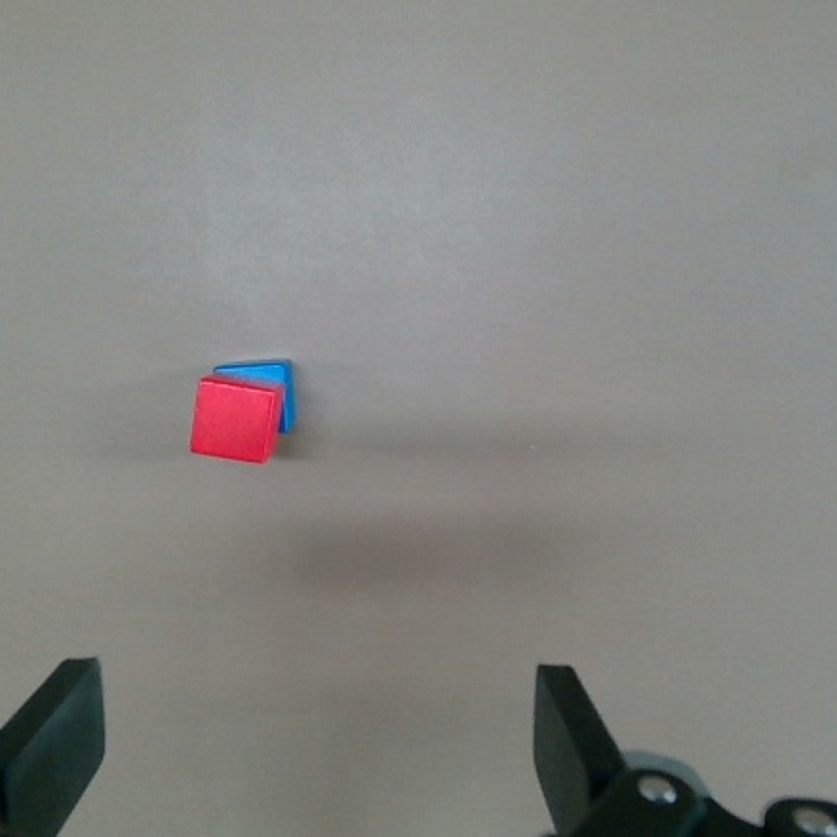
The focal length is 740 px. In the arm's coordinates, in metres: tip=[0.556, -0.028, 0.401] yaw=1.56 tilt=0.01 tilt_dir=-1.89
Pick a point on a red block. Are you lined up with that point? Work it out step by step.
Red block: pixel (236, 423)
Going straight down, the gripper lands at: (360, 430)
Error right in the picture ≈ -0.075 m
Error up in the picture ≈ 0.019 m
Picture right, in the arm's axes = (cos(yaw), sin(yaw)) = (cos(1.56), sin(1.56)) = (0.011, 1.000)
Picture up, in the arm's axes = (-sin(yaw), cos(yaw)) = (-1.000, 0.011)
Move = error right * picture right + error up * picture up = -0.075 * (0.011, 1.000) + 0.019 * (-1.000, 0.011) = (-0.020, -0.075) m
Goal = tip + move = (0.556, -0.028) + (-0.020, -0.075) = (0.536, -0.103) m
Distance to move = sqrt((-0.020)^2 + (-0.075)^2) = 0.078 m
Lined up (within 0.02 m)? 0.078 >= 0.02, so no
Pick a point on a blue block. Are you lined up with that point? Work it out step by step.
Blue block: pixel (274, 369)
Going straight down, the gripper lands at: (360, 430)
Error right in the picture ≈ -0.058 m
Error up in the picture ≈ 0.049 m
Picture right, in the arm's axes = (cos(yaw), sin(yaw)) = (cos(1.56), sin(1.56)) = (0.011, 1.000)
Picture up, in the arm's axes = (-sin(yaw), cos(yaw)) = (-1.000, 0.011)
Move = error right * picture right + error up * picture up = -0.058 * (0.011, 1.000) + 0.049 * (-1.000, 0.011) = (-0.050, -0.057) m
Goal = tip + move = (0.556, -0.028) + (-0.050, -0.057) = (0.506, -0.085) m
Distance to move = sqrt((-0.050)^2 + (-0.057)^2) = 0.076 m
Lined up (within 0.02 m)? 0.076 >= 0.02, so no
